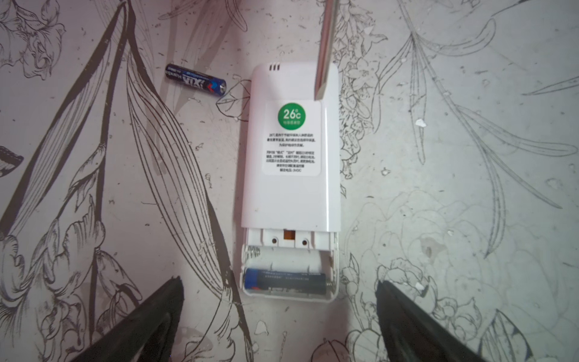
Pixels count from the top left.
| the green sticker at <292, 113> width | 1.6cm. |
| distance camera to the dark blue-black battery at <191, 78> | 13.5cm. |
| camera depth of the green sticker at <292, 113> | 11.6cm. |
